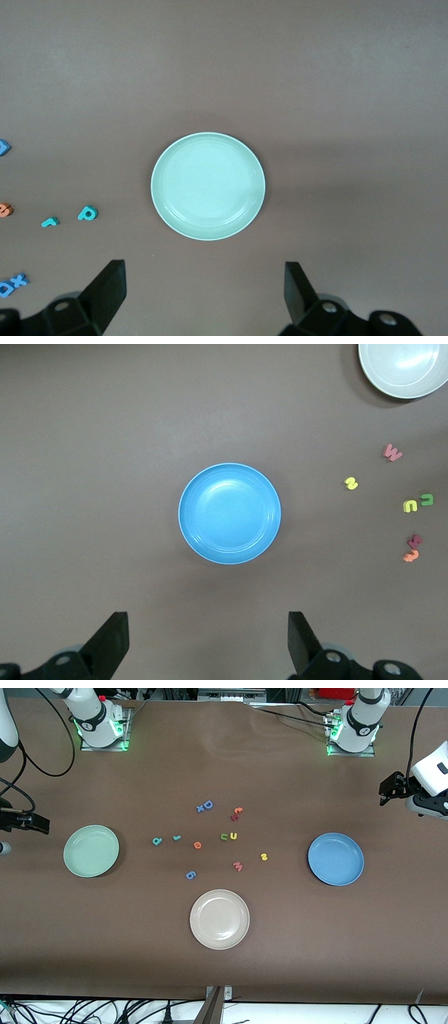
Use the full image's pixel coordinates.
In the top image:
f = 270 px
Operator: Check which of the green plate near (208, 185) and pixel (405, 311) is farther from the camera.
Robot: pixel (405, 311)
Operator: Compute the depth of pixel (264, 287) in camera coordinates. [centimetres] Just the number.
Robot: 56.2
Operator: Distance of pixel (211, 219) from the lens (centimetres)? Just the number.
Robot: 51.2
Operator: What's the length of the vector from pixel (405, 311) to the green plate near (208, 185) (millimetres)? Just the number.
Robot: 522
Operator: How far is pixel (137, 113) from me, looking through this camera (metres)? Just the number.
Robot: 0.461
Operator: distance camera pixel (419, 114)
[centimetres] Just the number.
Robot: 48.2
